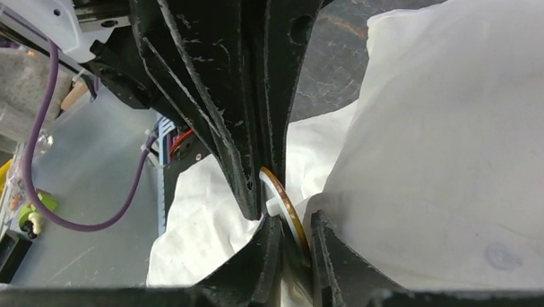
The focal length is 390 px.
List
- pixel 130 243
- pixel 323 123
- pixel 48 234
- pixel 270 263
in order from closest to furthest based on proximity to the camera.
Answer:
pixel 270 263
pixel 323 123
pixel 130 243
pixel 48 234

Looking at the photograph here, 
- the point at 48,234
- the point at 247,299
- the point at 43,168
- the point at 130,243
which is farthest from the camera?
the point at 43,168

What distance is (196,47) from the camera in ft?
0.34

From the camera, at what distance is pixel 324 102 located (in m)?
0.38

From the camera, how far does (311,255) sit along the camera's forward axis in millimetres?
125

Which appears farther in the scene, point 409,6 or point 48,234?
point 48,234

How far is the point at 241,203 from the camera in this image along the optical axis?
158mm

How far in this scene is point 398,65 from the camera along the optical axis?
0.23 metres

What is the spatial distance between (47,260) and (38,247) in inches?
1.84

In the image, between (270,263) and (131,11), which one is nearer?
(270,263)

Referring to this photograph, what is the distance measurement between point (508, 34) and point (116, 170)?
51.5 centimetres

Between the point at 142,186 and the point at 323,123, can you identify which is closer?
the point at 323,123

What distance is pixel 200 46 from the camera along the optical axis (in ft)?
0.34

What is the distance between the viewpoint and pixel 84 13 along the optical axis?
5.73 inches

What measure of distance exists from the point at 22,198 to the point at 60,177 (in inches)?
4.35

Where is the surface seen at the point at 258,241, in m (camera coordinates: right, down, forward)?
(-0.004, 0.025, 0.109)

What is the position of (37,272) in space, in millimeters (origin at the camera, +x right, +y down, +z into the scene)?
(-338, 173, 576)

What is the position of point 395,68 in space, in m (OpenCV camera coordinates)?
(0.076, -0.052, 0.233)

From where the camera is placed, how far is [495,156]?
0.610 ft

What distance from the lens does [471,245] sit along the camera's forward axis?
6.51 inches

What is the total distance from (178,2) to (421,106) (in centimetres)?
15.1

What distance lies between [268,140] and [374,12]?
31.3cm

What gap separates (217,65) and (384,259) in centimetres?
9.7
